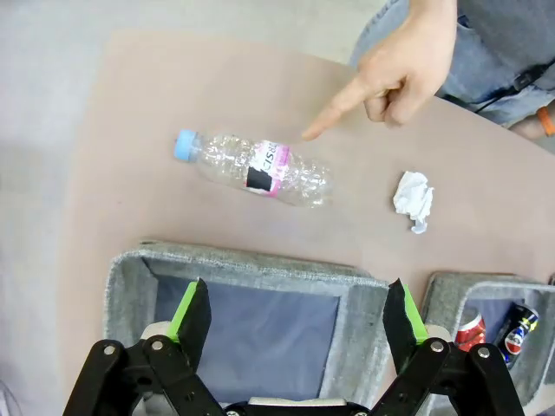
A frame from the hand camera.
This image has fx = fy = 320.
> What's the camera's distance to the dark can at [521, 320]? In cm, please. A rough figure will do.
about 41 cm
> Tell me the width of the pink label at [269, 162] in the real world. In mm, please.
about 39 mm
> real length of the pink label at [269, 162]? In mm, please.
about 56 mm
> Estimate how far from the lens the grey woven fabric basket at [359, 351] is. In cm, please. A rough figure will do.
about 33 cm
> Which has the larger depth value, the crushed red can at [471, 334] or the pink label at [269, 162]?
the crushed red can
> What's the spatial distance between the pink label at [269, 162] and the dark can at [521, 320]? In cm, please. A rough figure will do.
about 49 cm
